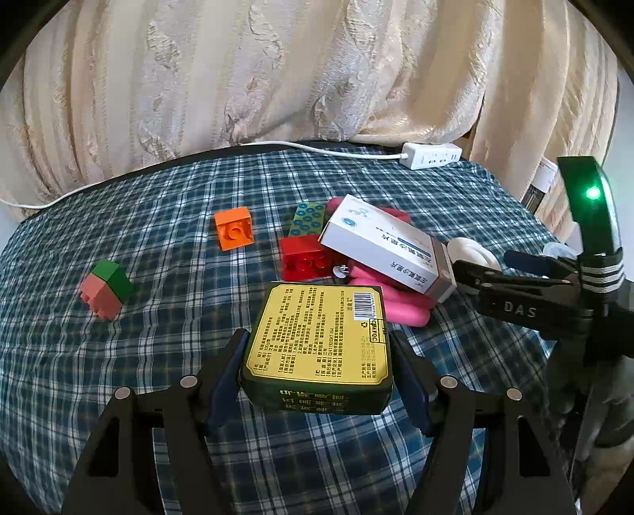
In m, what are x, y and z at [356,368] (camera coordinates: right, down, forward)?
(0.015, 0.040, 0.092)

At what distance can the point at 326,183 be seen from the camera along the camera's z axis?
1.040 feet

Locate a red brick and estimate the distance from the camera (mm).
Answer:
[305, 258], 180 mm

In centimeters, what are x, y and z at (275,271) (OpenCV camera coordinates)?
(-3.6, 0.3, 20.2)

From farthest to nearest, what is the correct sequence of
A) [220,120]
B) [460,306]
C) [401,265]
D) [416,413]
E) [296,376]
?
[220,120] → [460,306] → [401,265] → [296,376] → [416,413]

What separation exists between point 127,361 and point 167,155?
1.306ft

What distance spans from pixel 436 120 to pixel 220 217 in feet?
1.314

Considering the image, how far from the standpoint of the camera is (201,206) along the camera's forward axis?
0.863 ft

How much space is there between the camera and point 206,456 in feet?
0.143

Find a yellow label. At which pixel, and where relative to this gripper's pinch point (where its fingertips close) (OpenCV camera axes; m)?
(321,345), offset (0.002, -0.002, -0.028)

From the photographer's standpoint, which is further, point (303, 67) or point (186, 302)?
point (303, 67)

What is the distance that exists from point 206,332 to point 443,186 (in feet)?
1.316

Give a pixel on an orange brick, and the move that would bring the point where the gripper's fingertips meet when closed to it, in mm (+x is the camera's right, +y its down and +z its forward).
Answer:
(235, 229), offset (-74, -70, 77)

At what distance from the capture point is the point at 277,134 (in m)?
0.401

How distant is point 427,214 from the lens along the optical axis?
0.287 meters

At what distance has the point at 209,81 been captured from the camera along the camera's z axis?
28.2cm

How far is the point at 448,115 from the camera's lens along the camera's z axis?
1.052ft

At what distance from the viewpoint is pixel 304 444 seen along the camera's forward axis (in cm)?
11.4

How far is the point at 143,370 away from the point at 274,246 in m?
0.157

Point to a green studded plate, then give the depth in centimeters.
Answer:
(307, 218), 23.4 centimeters

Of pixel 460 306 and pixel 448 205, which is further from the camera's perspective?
pixel 448 205
